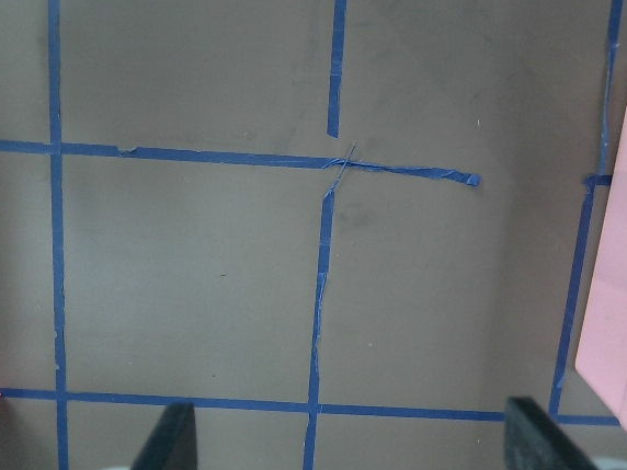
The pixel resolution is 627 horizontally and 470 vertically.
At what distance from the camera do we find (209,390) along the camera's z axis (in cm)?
48.8

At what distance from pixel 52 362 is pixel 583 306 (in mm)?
504

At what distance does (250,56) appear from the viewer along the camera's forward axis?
0.433m

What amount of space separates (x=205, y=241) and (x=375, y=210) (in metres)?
0.156

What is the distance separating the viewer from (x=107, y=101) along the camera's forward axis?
0.437 metres

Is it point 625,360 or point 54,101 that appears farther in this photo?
point 54,101

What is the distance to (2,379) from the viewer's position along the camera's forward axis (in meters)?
0.483

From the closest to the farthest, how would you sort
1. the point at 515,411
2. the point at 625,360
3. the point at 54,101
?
1. the point at 515,411
2. the point at 625,360
3. the point at 54,101

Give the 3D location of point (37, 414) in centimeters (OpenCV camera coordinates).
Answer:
(-26.6, 17.4, 49.0)

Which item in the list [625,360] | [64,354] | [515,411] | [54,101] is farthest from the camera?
[64,354]

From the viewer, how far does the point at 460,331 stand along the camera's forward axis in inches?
18.99

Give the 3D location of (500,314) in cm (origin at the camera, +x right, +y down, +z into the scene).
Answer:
(17.5, 7.5, 48.0)

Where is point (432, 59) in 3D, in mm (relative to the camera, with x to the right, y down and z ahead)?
(102, -151, 436)

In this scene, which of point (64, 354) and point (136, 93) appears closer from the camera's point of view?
point (136, 93)

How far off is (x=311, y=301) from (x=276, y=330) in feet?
0.141

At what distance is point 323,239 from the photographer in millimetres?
464

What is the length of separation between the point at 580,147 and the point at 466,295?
166 mm

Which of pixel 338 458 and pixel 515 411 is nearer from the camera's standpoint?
pixel 515 411

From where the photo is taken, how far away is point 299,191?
1.493 ft

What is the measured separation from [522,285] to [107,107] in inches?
15.97

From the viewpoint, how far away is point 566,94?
444 mm

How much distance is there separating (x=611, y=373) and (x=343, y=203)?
266mm

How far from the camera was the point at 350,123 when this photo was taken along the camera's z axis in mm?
445
